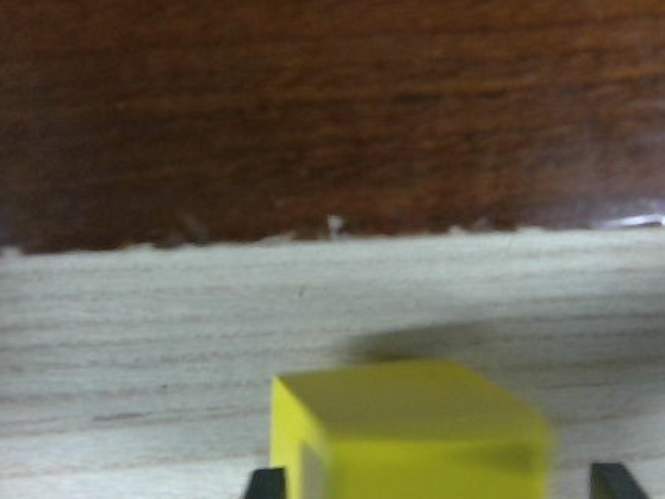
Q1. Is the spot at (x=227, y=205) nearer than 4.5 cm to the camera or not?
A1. Nope.

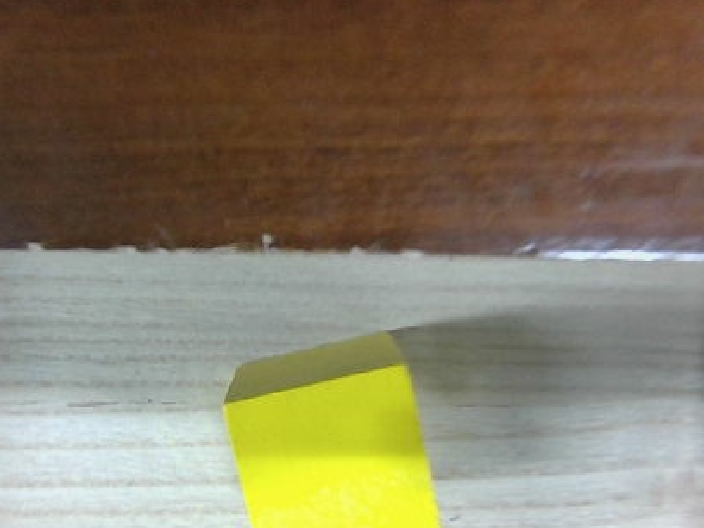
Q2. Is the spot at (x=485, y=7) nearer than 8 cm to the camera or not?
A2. Nope.

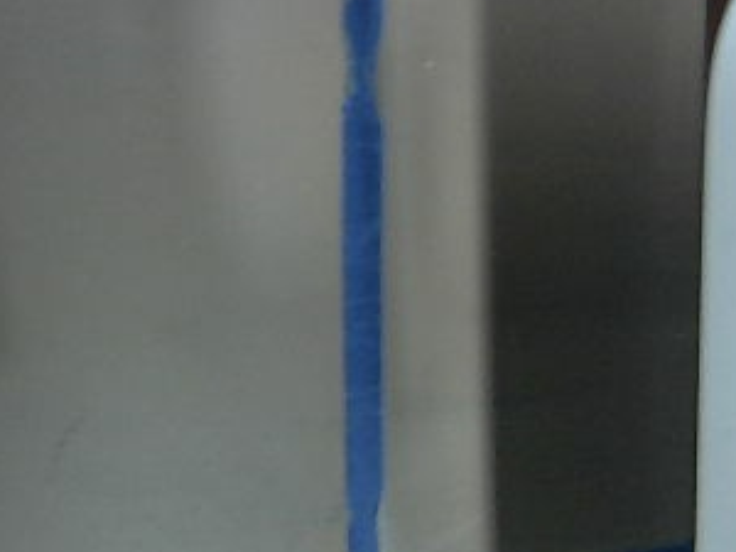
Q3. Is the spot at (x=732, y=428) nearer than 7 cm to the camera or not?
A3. Nope.

